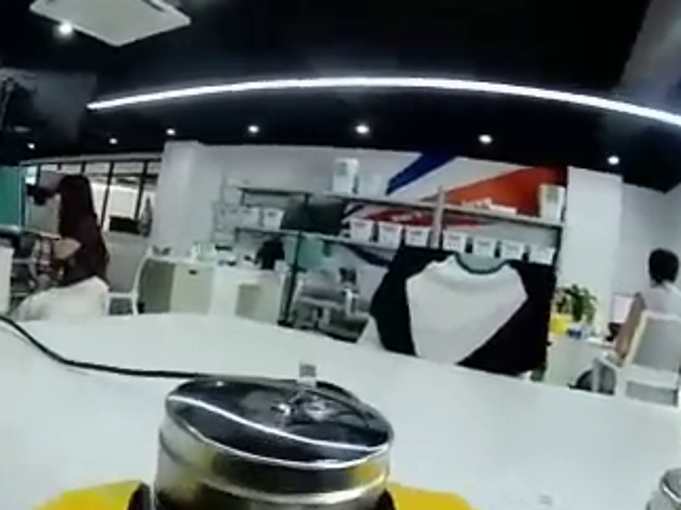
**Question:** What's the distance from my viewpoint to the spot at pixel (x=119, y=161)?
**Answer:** 206.8 inches.

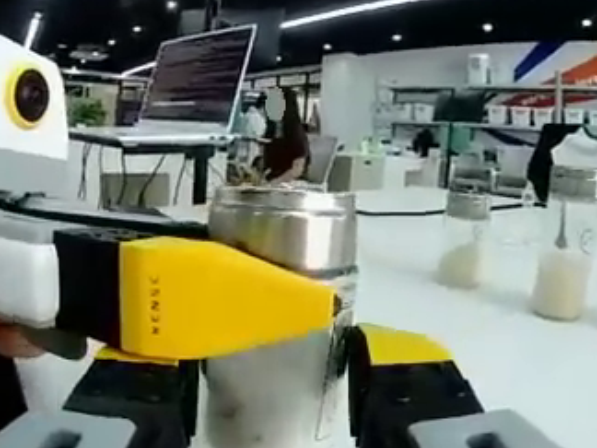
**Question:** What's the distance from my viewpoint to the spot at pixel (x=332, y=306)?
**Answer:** 3.5 inches.

